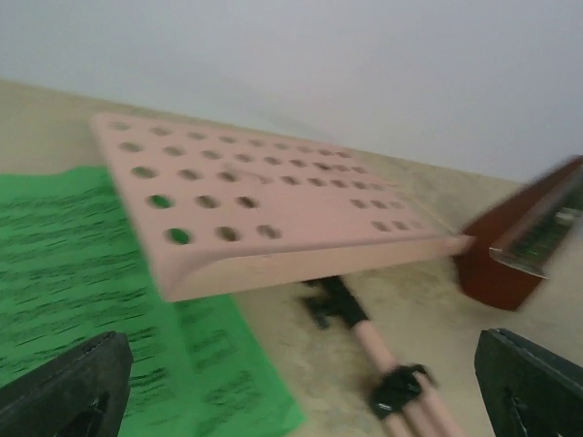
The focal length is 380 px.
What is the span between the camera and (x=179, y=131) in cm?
42.7

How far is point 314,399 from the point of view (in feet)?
1.075

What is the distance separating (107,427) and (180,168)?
300 millimetres

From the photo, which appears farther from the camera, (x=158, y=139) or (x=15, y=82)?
(x=15, y=82)

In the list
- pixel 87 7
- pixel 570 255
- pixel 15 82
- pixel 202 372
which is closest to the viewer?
pixel 202 372

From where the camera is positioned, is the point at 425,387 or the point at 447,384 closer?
the point at 425,387

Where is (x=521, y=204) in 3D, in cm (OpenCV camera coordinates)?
(27.4, -1.6, 44.5)

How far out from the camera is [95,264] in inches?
13.58

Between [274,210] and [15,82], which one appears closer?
[274,210]

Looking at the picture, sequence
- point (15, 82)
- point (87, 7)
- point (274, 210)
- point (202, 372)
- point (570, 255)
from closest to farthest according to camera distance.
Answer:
1. point (202, 372)
2. point (274, 210)
3. point (87, 7)
4. point (15, 82)
5. point (570, 255)

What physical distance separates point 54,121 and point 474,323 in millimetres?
568

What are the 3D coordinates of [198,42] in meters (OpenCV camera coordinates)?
(-0.121, -0.228, 0.489)

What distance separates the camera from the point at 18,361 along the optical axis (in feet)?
0.891

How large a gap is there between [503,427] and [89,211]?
391mm

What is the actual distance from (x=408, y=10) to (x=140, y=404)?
1.769 feet

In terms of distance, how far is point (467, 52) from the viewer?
1.819 ft

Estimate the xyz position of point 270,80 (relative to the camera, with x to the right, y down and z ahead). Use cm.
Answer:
(-3.1, -19.7, 54.3)

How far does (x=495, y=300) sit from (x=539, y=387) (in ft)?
1.536

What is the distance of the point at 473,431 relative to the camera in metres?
0.354

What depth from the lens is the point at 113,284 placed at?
33.7 centimetres

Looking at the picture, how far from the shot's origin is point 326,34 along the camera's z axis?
0.505 metres

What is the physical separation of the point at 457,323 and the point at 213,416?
30.2 centimetres

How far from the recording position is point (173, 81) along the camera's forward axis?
1.717 ft
